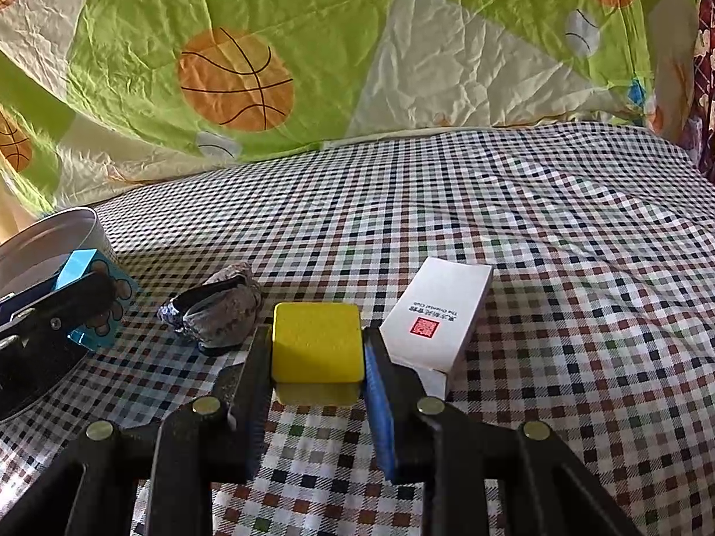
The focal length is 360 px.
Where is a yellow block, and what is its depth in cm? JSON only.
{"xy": [318, 348], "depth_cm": 10.6}
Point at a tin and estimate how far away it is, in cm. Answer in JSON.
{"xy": [37, 240], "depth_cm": 35.6}
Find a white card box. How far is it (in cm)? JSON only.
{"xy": [439, 310], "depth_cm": 16.2}
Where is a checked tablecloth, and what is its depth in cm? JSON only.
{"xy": [573, 252], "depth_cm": 20.0}
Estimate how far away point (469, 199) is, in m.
0.29
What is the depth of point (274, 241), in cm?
30.8
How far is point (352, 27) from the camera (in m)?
0.37
